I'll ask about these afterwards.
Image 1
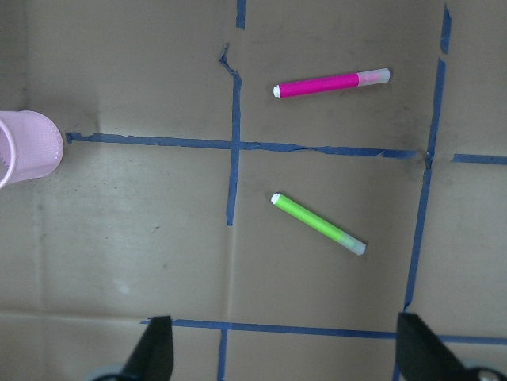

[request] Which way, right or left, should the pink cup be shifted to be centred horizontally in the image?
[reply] right
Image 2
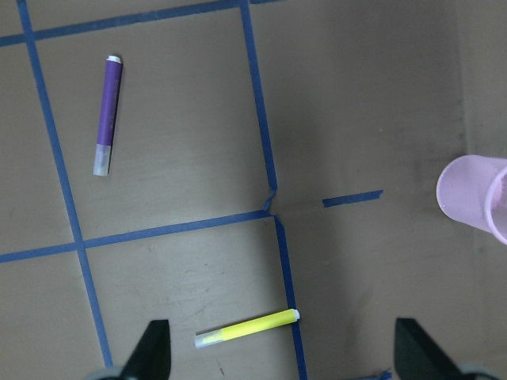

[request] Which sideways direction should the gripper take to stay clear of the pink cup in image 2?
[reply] left
